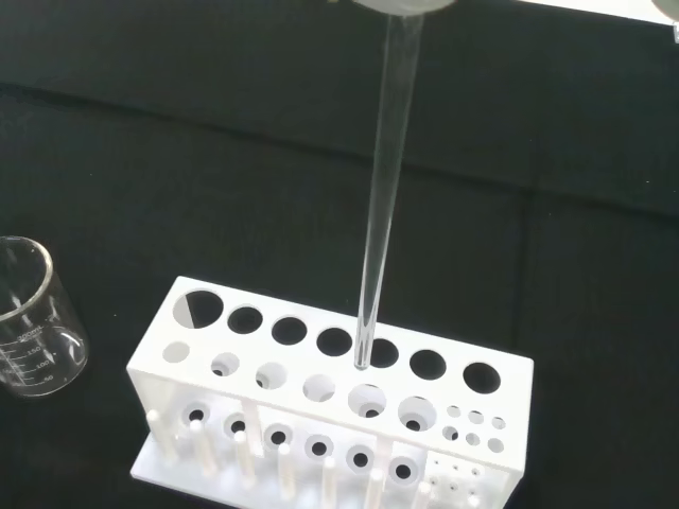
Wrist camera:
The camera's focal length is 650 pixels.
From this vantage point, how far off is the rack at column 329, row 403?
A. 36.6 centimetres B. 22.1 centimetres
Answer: A. 36.6 centimetres
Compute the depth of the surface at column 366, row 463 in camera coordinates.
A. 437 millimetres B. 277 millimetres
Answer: A. 437 millimetres
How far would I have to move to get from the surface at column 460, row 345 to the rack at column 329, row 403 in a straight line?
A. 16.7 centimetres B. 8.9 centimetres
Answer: B. 8.9 centimetres
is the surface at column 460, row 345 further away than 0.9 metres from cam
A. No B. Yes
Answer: A. No
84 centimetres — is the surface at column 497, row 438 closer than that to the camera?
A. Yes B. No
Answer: A. Yes
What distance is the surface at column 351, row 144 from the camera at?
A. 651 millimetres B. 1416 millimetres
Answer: A. 651 millimetres
